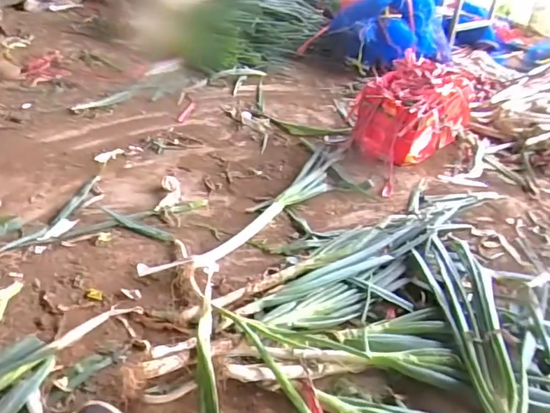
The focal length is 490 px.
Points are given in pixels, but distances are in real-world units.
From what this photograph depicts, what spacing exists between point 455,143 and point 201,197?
102.5 centimetres

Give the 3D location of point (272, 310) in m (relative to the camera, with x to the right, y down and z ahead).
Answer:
(-0.005, 0.233, 1.104)

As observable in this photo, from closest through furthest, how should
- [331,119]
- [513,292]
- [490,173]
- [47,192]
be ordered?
[513,292], [47,192], [490,173], [331,119]

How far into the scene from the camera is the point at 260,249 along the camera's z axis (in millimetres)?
1349

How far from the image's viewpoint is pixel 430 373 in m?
1.003

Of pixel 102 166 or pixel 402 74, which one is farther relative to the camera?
pixel 402 74

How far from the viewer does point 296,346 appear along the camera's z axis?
1008 mm

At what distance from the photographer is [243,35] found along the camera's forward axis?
2.594 meters

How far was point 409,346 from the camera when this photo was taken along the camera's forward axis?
104.4 centimetres

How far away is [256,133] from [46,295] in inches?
40.85

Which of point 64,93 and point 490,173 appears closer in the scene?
point 490,173

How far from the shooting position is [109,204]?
1.448m

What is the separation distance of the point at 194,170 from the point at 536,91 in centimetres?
158.8

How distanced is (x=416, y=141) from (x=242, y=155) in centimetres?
61.9

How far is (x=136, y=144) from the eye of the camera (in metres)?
1.766

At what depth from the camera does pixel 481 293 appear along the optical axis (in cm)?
113.6

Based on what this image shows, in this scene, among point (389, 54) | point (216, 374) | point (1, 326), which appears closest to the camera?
point (216, 374)

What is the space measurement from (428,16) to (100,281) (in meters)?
2.104

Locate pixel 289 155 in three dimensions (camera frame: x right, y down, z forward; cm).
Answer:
(5.2, -18.8, 179.5)

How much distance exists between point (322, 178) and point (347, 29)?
123.4 cm

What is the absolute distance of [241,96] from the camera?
2.193m

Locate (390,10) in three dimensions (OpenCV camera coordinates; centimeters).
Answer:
(56.2, -95.5, 240.4)

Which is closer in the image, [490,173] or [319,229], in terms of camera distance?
[319,229]
